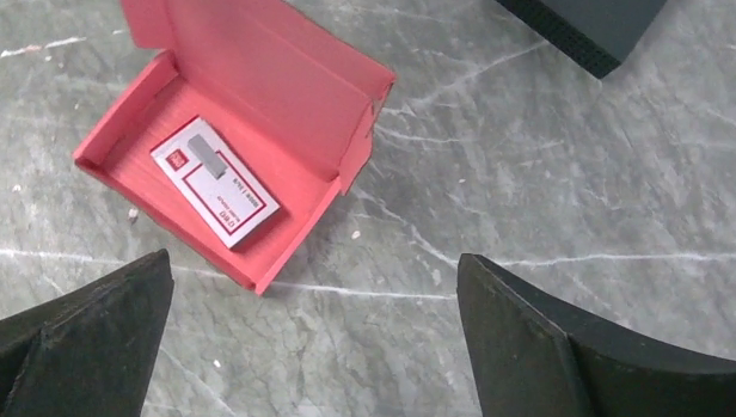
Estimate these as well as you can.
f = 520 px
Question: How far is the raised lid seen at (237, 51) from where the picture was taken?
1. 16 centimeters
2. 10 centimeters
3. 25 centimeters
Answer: 3. 25 centimeters

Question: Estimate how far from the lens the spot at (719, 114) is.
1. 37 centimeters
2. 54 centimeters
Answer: 1. 37 centimeters

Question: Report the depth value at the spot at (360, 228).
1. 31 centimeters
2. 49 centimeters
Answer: 1. 31 centimeters

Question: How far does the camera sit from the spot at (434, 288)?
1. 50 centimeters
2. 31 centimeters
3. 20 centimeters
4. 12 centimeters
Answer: 2. 31 centimeters

